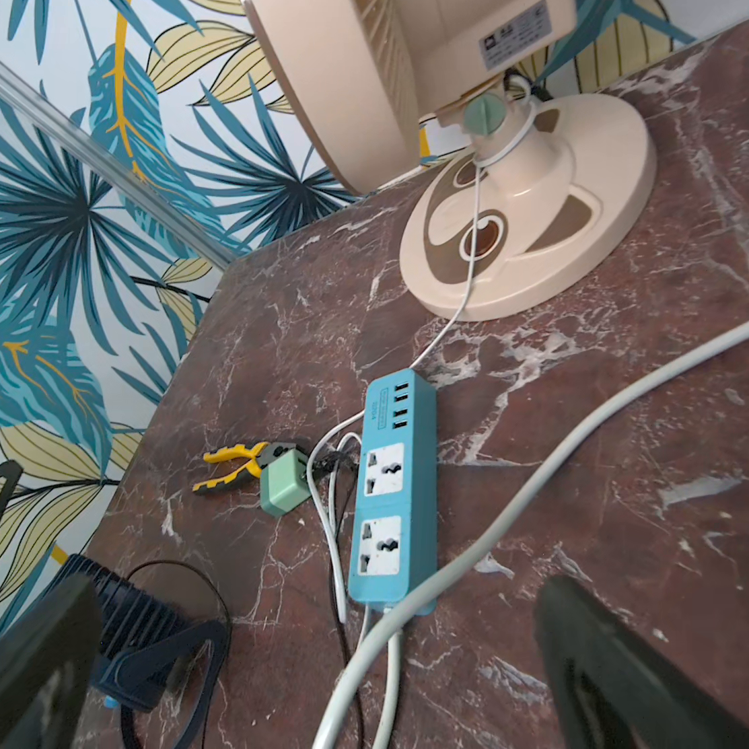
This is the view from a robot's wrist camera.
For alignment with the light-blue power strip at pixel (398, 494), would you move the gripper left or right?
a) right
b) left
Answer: a
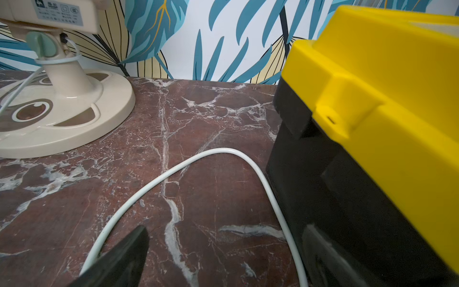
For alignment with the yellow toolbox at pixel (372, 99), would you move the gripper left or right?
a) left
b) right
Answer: b
